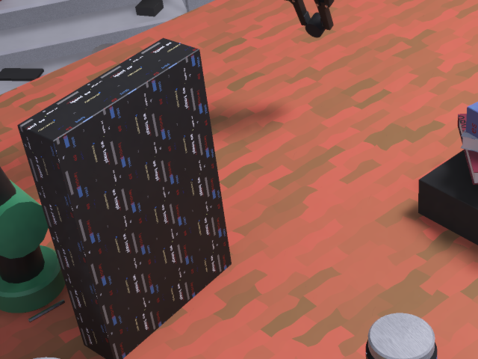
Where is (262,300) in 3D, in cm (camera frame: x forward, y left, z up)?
(106.7, -2.9, -14.8)

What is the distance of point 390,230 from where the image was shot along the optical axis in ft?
3.760

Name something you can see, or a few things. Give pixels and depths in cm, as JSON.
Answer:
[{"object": "cap", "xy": [314, 26], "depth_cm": 128.2}]

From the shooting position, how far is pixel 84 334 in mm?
1020

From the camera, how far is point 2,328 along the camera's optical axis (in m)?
1.076

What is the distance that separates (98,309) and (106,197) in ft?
0.439

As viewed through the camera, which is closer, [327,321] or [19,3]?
[327,321]

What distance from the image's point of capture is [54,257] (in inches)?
44.11

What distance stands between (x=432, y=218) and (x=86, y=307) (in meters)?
0.469

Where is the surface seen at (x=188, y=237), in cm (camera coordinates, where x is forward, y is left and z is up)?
(103.6, 6.0, -6.9)

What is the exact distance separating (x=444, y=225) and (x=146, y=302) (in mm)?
405

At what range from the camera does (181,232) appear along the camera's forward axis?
102.2 centimetres

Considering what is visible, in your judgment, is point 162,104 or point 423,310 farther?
point 423,310

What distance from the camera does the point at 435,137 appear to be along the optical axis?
130.8cm

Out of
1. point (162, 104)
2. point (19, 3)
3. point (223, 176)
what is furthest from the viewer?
point (19, 3)

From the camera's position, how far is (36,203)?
103.5cm

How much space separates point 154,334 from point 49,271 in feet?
0.540

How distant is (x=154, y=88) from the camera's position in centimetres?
90.8
